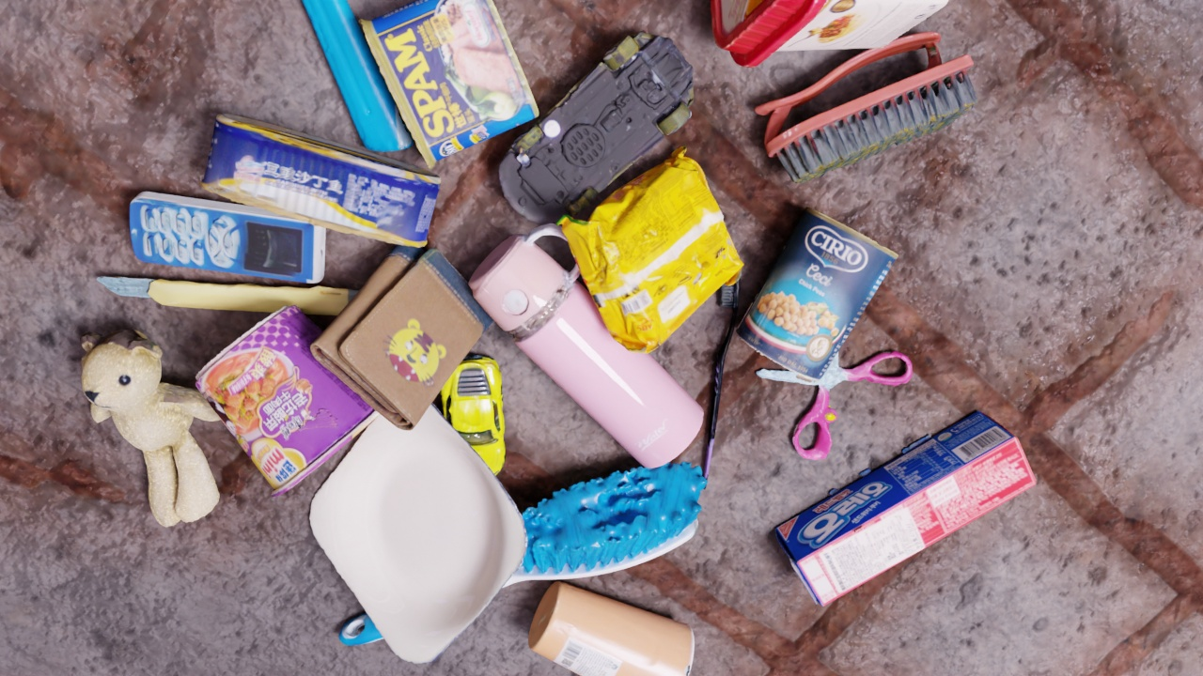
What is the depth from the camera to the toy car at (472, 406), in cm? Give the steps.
Edges: (487, 356), (495, 474)
True span parallel to the image plane ≈ 9.1 cm
Span in pixels = √((495 - 487)² + (474 - 356)²) = 118 px
Focal length ≈ 860 px
Depth = focal length · true span / span in pixels = 860 · 9.1 / 118 = 66.3 cm
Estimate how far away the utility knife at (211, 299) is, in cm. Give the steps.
Edges: (108, 289), (349, 302)
True span parallel to the image plane ≈ 17.1 cm
Span in pixels = √((349 - 108)² + (302 - 289)²) = 241 px
Depth = focal length · true span / span in pixels = 860 · 17.1 / 241 = 61.0 cm
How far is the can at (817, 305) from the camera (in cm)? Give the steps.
Edges: (852, 228), (775, 363)
True span parallel to the image plane ≈ 11.6 cm
Span in pixels = √((852 - 775)² + (363 - 228)²) = 155 px
Depth = focal length · true span / span in pixels = 860 · 11.6 / 155 = 64.4 cm
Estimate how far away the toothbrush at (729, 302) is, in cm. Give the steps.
Edges: (723, 285), (707, 479)
True span parallel to the image plane ≈ 15.6 cm
Span in pixels = √((723 - 707)² + (479 - 285)²) = 195 px
Depth = focal length · true span / span in pixels = 860 · 15.6 / 195 = 68.8 cm
